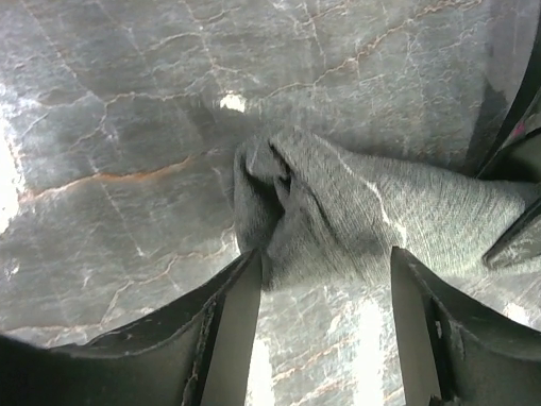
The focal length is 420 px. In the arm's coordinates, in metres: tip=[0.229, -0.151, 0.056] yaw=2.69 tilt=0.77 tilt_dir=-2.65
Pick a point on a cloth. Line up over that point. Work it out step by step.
Cloth: at (325, 208)
Spot straight below the gripper: (305, 245)
Offset right in the picture ≈ 0.009 m
Offset up in the picture ≈ 0.013 m
Picture right, in the arm's axes = (cos(yaw), sin(yaw)) = (cos(2.69), sin(2.69)) = (-0.900, 0.436)
Picture up, in the arm's axes = (-sin(yaw), cos(yaw)) = (-0.436, -0.900)
Move = offset right · picture right + offset up · picture up = 0.009 · (-0.900, 0.436) + 0.013 · (-0.436, -0.900) = (-0.014, -0.008) m
Target = tip + move = (0.229, -0.151) + (-0.014, -0.008) = (0.215, -0.159) m
Length of the move = √((-0.014)² + (-0.008)²) = 0.016 m
Lined up to begin with (within 0.02 m)? 0.016 < 0.02, so yes
